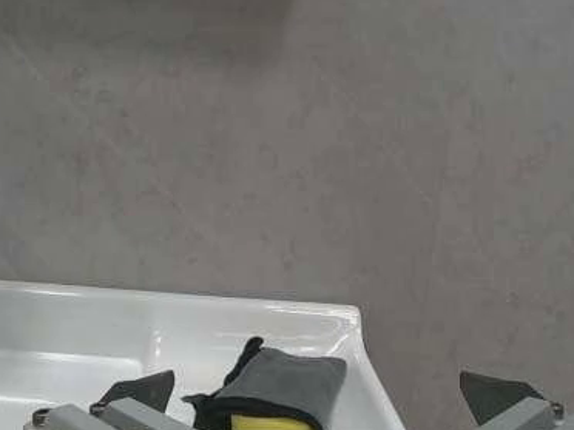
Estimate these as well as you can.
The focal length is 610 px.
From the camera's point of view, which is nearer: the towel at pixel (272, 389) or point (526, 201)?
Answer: the towel at pixel (272, 389)
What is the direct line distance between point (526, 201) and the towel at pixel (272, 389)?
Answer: 37.2 cm
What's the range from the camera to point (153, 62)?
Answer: 61.4 cm
